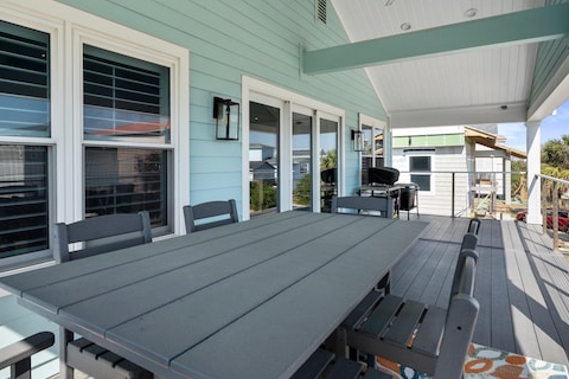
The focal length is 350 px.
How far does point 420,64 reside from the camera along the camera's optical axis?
22.2 ft

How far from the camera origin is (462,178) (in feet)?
42.1

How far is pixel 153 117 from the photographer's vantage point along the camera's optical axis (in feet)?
8.60

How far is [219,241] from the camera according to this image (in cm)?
188

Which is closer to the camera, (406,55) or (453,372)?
(453,372)

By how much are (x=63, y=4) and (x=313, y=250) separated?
6.55 ft

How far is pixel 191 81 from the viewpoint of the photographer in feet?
9.37

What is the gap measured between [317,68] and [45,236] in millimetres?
3694

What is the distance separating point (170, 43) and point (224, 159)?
1.15 metres

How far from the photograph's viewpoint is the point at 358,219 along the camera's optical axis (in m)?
2.62

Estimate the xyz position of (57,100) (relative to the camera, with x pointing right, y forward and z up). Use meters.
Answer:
(-1.34, 1.94, 0.53)

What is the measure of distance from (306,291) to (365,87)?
677 cm

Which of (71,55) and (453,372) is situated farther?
(71,55)

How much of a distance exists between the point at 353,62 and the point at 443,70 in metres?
3.53

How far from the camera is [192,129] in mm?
2916

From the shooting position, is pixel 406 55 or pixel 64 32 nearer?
pixel 64 32

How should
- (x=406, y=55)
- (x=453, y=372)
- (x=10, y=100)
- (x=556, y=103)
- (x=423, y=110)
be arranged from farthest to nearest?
(x=423, y=110)
(x=556, y=103)
(x=406, y=55)
(x=10, y=100)
(x=453, y=372)

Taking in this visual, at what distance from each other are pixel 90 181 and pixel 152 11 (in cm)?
134

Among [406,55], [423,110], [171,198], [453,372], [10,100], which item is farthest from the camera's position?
[423,110]

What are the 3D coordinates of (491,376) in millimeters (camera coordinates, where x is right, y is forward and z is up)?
(1242, 2220, -1118)

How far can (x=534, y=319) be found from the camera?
2971 mm

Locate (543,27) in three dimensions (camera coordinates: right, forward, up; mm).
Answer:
(2395, 3230, 1509)

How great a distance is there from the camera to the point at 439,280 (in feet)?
12.5
